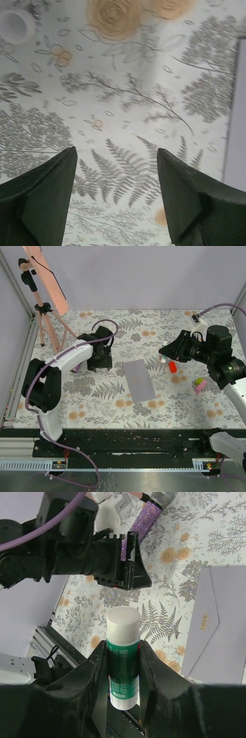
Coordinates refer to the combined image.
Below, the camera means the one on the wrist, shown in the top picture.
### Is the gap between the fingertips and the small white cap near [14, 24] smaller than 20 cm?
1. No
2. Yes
2

